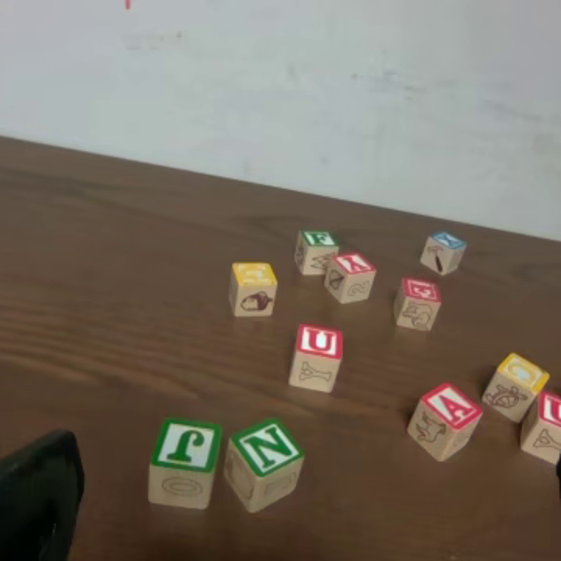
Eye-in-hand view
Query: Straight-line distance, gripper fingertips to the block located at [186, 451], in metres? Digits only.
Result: 0.171
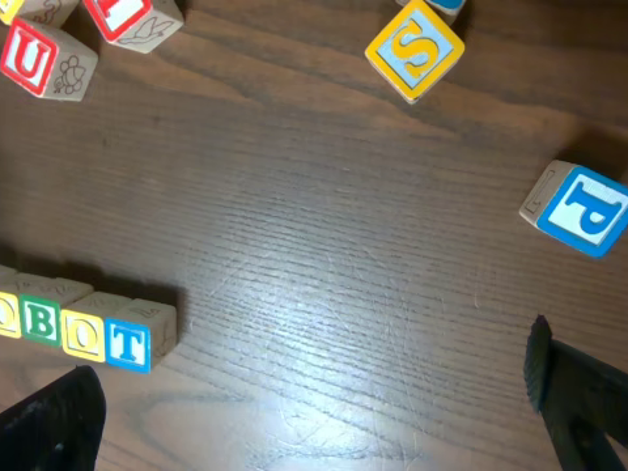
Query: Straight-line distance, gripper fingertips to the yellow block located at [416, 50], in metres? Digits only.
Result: 0.140
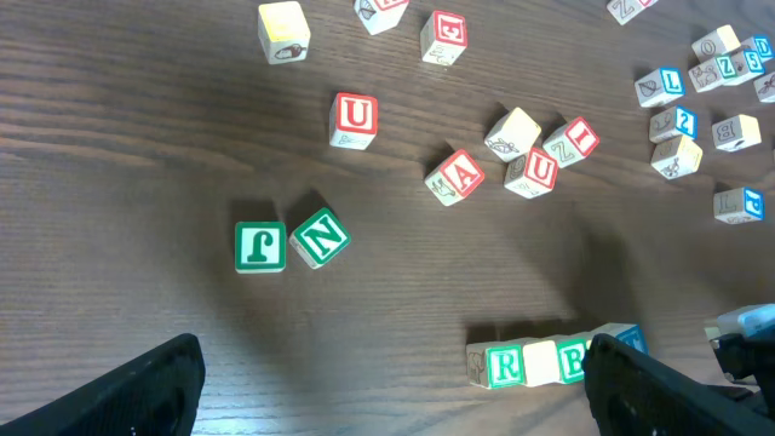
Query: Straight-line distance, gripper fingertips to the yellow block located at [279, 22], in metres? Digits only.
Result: 0.267
